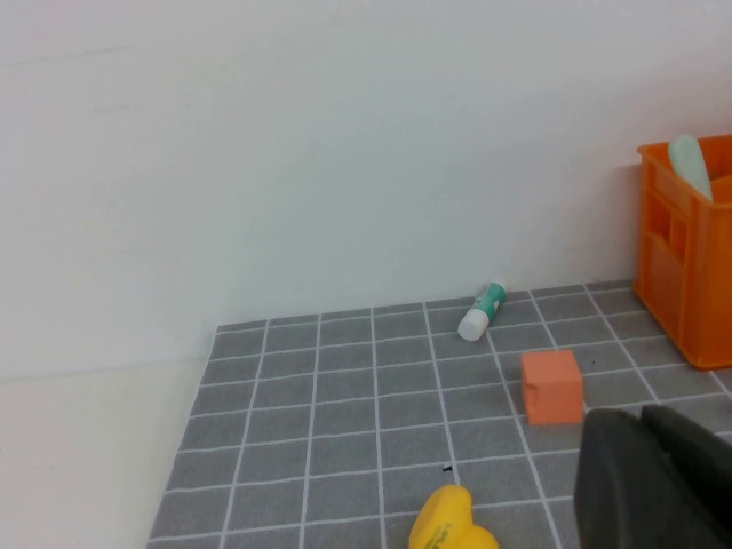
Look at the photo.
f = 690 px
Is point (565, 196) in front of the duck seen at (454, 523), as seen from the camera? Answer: No.
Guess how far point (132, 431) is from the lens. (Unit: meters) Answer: 0.579 m or so.
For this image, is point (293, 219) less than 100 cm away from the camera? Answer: Yes.
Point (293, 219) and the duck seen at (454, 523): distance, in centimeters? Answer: Roughly 33.4 cm.
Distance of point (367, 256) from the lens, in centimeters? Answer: Somewhere near 63.9 cm.
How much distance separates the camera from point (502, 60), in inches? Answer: Looks like 22.1 in.
